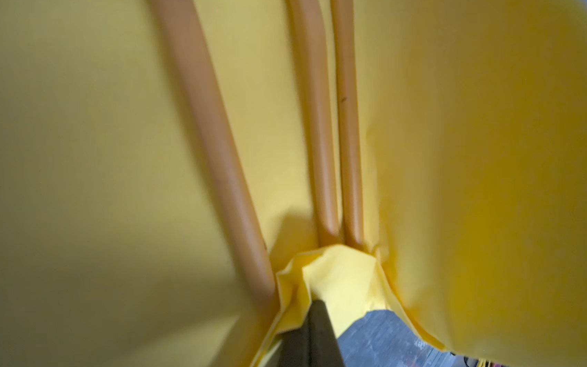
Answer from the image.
Between the point at (221, 248) and the point at (182, 191), what's the distance? (Unit: meters)
=> around 0.020 m
What's the spatial distance between the point at (327, 160) and the point at (292, 321)? (Unit: meters)
=> around 0.054 m
Which lies at the greater depth: the point at (314, 66) or the point at (404, 286)?
=> the point at (404, 286)
Need depth of the point at (141, 293) from the camera. (Unit: meters)
=> around 0.062 m
Estimate depth: the point at (221, 248). (Unit: meters)
=> around 0.072 m
